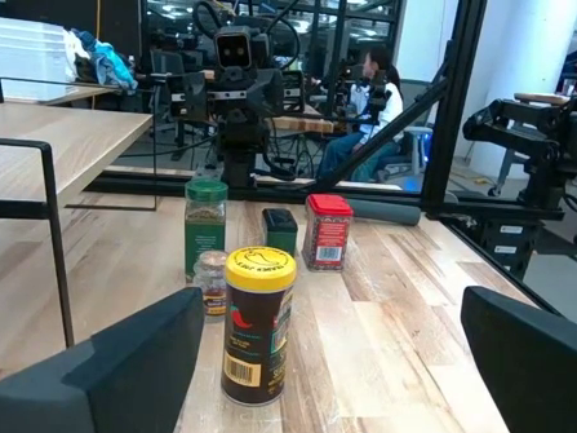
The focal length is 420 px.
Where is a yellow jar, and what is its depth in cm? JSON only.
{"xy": [260, 322], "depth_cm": 28.3}
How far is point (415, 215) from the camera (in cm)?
71.1
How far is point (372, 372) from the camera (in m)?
0.361
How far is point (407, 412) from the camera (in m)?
0.322
